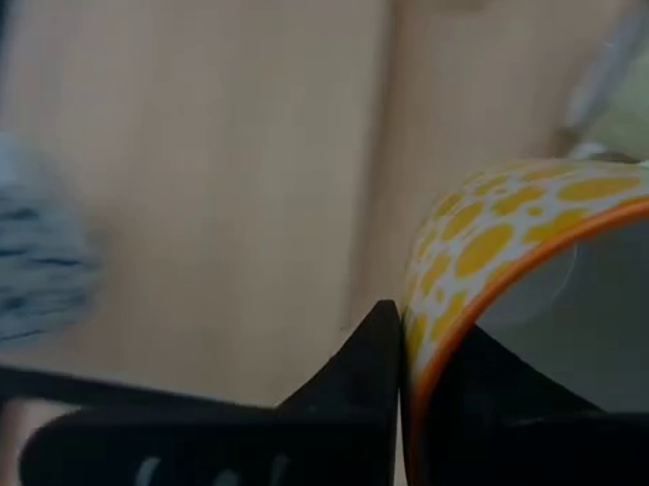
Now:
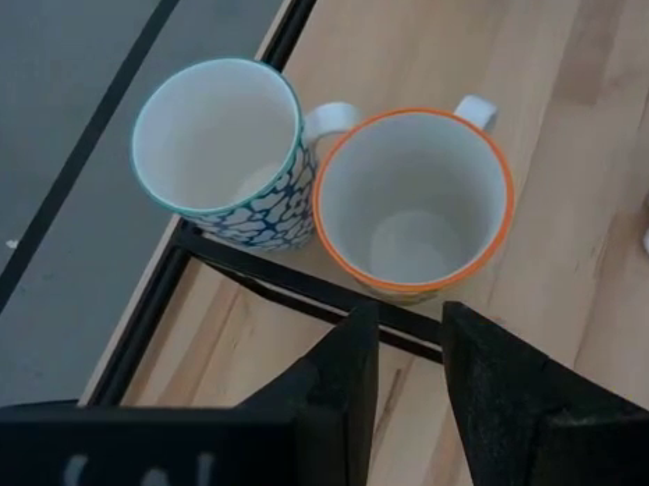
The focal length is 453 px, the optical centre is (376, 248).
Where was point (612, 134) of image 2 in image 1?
[508, 44]
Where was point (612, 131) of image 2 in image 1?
[508, 40]
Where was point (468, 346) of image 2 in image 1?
on the gripper
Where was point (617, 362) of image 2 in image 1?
hidden
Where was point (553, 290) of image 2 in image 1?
hidden
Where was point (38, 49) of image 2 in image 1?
out of view
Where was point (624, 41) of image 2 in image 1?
out of view
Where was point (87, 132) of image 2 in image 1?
out of view
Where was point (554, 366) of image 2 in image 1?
on the gripper
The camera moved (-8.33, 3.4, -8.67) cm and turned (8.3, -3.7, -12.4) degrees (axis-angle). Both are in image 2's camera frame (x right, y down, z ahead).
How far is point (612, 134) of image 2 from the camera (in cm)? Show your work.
In image 1: (508, 44)
Lens distortion: small
With the camera's turn undone = (508, 44) rotated by (-8.3, 3.7, 12.4) degrees = (566, 149)
Parallax in x = 566 - 612 = -46 px
Pixels from centre = 566 - 376 = 190 px
Depth = (focal length * move right - pixels from centre * move ahead) / parallax = (453 * (-8.33) - 190 * (-8.67)) / (-46) = (-3773.49 - (-1647.3)) / (-46) = -2126.19 / (-46) = 46.2 cm
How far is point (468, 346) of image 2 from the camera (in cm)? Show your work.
In image 1: it moves with the camera, so can't triangulate
Depth by eye ~ 8.5 cm
